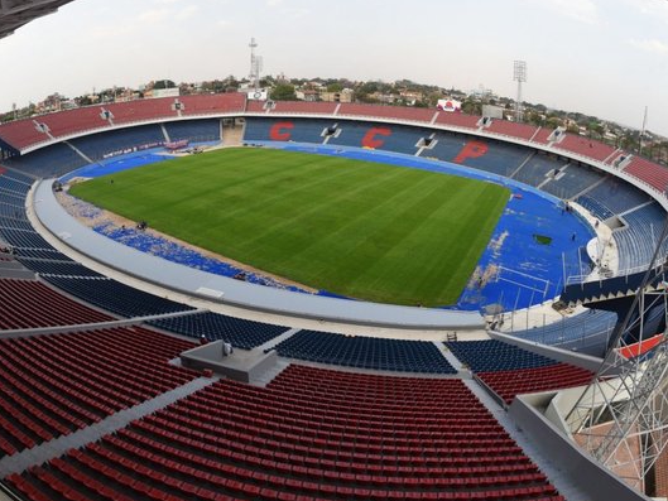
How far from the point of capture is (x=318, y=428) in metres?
10.3

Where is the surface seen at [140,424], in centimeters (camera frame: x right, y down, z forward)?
(-378, 341, 928)

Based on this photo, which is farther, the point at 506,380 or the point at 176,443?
the point at 506,380

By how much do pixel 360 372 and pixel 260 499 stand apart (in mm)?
8672

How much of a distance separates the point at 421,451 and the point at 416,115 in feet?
204

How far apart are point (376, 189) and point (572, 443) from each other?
35002 millimetres

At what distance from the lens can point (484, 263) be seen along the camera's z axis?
29.1m

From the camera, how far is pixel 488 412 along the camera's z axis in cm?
1241

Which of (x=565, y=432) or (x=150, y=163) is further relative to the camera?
(x=150, y=163)

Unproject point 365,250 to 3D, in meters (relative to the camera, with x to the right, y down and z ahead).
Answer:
(2.05, -0.02, 29.52)

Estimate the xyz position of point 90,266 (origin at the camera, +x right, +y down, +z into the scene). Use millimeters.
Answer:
(-13573, 890, 26298)

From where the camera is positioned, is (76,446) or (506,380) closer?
(76,446)

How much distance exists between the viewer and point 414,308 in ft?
75.5

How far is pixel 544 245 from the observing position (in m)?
32.9

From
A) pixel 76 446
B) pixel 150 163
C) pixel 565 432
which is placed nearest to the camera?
pixel 76 446

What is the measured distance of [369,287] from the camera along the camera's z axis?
25163 millimetres

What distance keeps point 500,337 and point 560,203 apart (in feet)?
92.9

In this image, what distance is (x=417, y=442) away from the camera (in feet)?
33.0

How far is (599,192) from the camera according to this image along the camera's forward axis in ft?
146

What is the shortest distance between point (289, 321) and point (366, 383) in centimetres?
796

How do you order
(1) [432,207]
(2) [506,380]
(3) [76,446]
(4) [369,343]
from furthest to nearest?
(1) [432,207], (4) [369,343], (2) [506,380], (3) [76,446]

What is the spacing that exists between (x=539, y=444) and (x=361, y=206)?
29.0 meters

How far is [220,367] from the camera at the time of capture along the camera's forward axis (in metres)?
13.6
